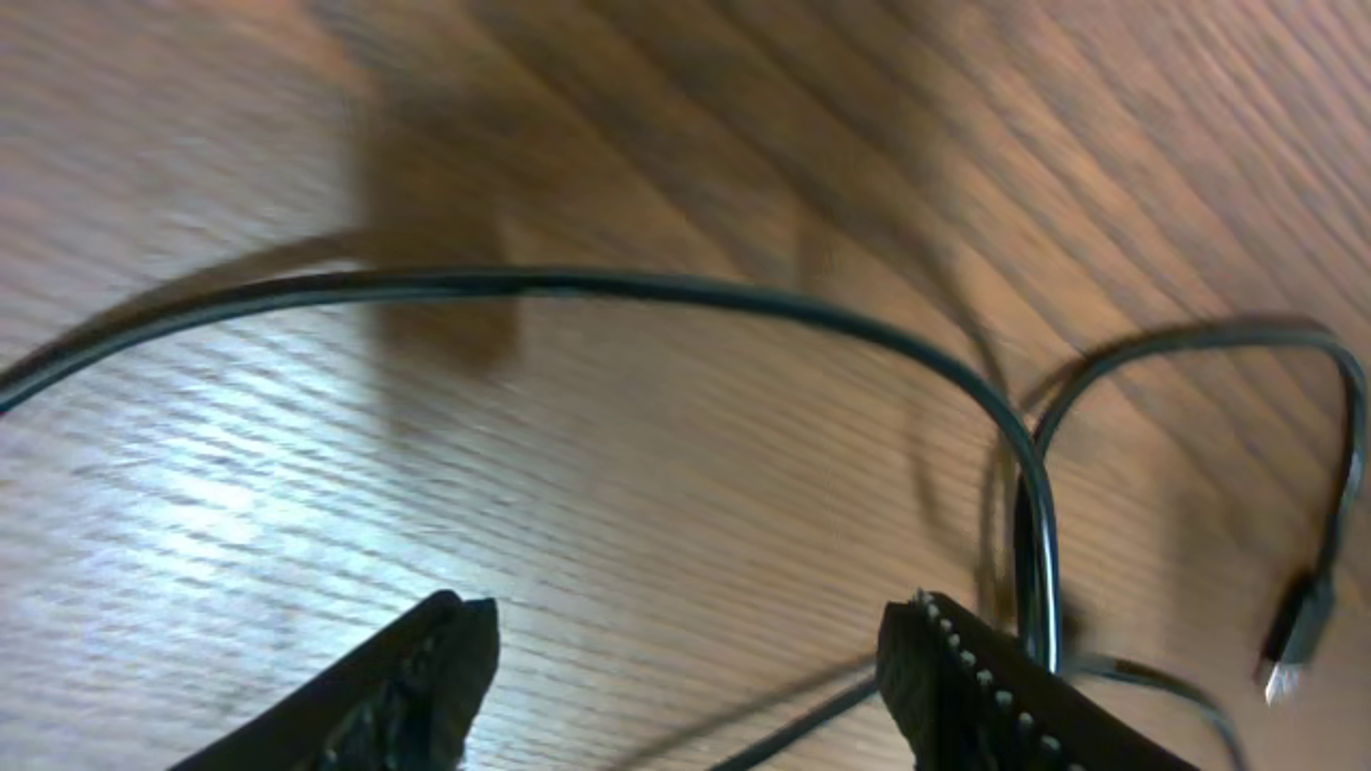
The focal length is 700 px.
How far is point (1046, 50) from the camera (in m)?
0.143
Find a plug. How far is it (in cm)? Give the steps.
Location: (1307, 607)
Edge pixels: (1266, 700), (1320, 576)
Apparent size = √((1320 - 1266)² + (700 - 576)²) = 135 px
Physical size ≈ 4.7 cm
Depth = focal length × physical size / apparent size = 700 × 4.7 / 135 = 24.4 cm
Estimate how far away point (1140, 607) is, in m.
0.203
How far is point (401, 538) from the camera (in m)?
0.130
